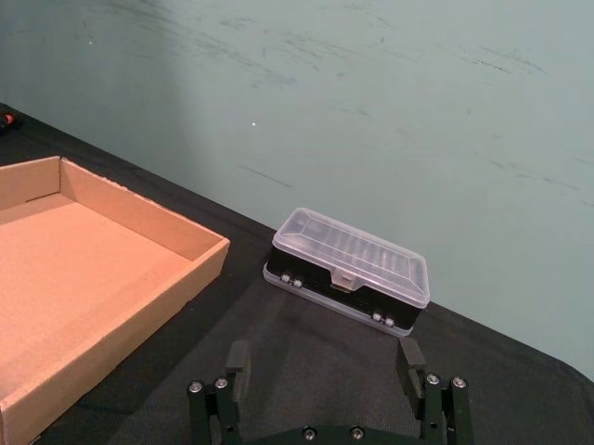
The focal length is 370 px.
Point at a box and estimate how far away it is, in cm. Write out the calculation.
Location: (364, 277)
Edge pixels: (272, 239), (427, 303)
Size in the image = √((427 − 272)² + (303 − 239)²) = 168 px
Actual size ≈ 15.1 cm
Depth = focal length × actual size / size in the image = 370 × 15.1 / 168 = 33.3 cm
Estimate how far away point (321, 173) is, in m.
0.70
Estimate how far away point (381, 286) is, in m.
0.33
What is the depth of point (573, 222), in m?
0.58
